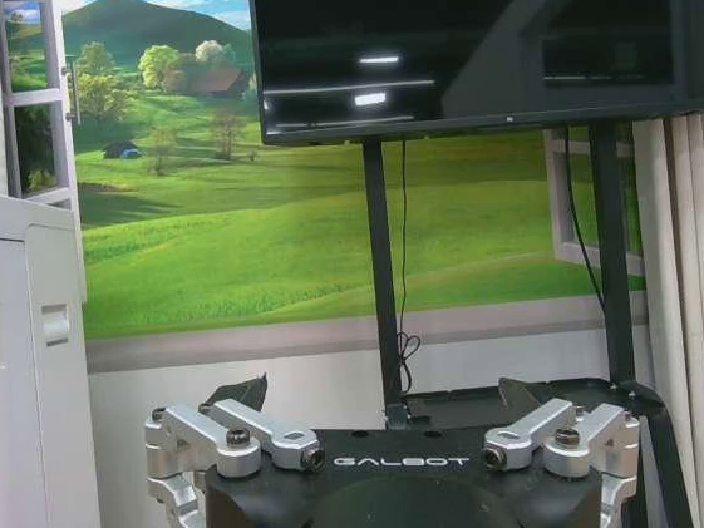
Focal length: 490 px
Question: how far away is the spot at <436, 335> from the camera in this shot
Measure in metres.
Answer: about 1.183 meters

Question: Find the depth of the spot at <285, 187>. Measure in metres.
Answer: about 1.200 meters

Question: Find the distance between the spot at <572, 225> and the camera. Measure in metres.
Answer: about 1.173 meters

